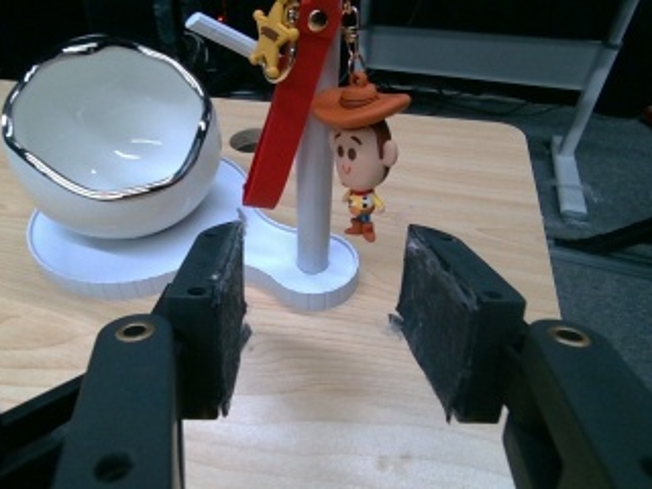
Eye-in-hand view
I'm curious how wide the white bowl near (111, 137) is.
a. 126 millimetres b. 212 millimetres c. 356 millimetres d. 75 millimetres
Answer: a
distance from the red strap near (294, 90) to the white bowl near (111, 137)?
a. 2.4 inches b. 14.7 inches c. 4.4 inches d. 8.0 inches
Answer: d
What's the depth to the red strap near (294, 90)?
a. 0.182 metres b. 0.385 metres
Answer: a
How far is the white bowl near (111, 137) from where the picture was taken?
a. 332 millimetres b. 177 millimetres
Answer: a
